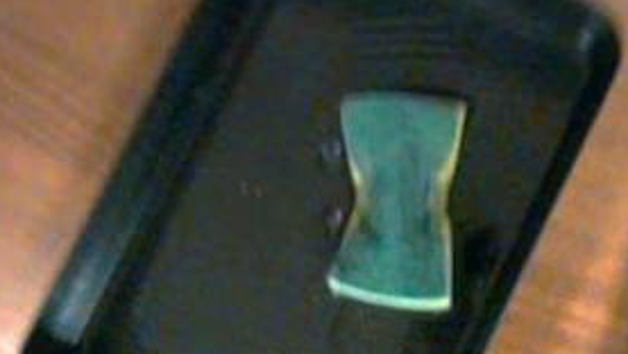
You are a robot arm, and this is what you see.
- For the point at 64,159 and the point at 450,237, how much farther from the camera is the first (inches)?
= 2.8
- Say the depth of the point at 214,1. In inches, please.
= 14.5
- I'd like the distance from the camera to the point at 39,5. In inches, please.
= 16.3
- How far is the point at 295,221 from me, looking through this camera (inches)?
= 14.4
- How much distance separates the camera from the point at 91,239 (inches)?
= 14.3
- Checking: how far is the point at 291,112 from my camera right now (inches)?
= 14.6
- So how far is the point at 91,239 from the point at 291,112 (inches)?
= 4.5
